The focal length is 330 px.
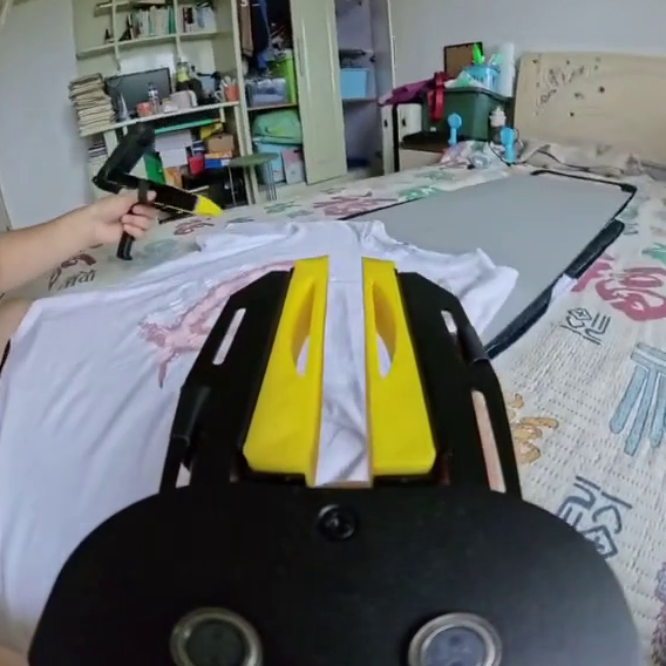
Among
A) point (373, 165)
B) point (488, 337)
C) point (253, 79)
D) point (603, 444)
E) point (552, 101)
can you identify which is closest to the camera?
point (603, 444)

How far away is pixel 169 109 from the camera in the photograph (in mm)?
2361

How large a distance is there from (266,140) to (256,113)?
308 mm

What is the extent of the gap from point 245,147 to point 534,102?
8.643 ft

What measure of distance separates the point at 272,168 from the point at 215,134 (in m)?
0.723

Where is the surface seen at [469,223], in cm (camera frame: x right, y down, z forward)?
(36.4, -28.2, 80.1)

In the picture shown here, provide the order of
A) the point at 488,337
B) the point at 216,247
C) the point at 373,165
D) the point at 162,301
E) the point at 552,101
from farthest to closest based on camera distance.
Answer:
1. the point at 373,165
2. the point at 552,101
3. the point at 216,247
4. the point at 162,301
5. the point at 488,337

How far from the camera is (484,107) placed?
1973 mm

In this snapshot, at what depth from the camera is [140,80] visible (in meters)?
2.362

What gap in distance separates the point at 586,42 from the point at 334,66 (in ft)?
8.048

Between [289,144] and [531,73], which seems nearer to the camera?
[531,73]

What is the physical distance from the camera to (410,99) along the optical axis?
2.348m

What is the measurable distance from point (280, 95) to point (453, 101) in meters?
1.743

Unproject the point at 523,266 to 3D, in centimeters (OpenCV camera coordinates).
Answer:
(37.5, -11.9, 58.0)

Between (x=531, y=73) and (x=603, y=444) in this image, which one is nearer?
(x=603, y=444)

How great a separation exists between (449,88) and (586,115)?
3.538 ft

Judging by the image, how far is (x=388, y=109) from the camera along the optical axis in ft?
8.160

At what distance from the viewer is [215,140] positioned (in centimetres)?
279.9

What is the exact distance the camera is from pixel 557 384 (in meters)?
0.362

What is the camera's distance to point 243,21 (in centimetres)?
213.7

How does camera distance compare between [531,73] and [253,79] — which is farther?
[253,79]

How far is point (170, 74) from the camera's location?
2.535m

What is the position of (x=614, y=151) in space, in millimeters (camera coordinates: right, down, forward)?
(1718, -1006, 1350)
